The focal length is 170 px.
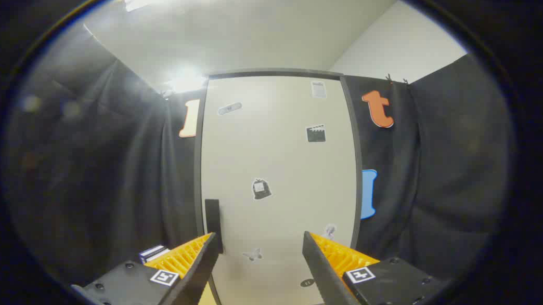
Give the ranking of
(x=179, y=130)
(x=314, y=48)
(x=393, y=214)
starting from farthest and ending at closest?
(x=314, y=48) → (x=179, y=130) → (x=393, y=214)

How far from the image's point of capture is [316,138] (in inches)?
14.97

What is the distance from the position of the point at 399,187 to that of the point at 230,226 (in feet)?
3.398

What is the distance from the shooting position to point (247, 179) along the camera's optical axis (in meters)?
0.356

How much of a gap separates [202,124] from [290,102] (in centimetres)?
22.1

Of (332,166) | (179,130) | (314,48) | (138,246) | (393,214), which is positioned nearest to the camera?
(332,166)

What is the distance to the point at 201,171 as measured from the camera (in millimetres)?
355

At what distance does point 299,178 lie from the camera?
36.0 cm

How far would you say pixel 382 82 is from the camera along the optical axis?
98.4 cm

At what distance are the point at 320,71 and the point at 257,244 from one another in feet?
1.757

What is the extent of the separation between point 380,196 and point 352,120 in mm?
756

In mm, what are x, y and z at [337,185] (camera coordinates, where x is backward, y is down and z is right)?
(-360, 82, 151)

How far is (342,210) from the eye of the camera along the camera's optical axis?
0.347 meters

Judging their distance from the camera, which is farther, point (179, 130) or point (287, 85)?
point (179, 130)

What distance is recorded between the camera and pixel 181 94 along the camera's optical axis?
1156 mm

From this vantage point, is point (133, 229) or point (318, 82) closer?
point (318, 82)

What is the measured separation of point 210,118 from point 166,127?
0.895 meters

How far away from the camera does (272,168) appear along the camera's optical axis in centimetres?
36.3

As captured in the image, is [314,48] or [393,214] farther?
[314,48]

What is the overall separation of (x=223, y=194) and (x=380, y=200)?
0.950 m

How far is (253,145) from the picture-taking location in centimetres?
37.3

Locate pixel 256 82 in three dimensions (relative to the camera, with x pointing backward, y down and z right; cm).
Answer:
(-40.8, -20.9, -3.7)

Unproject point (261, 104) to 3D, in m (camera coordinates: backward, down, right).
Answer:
(-0.394, -0.132, -0.022)
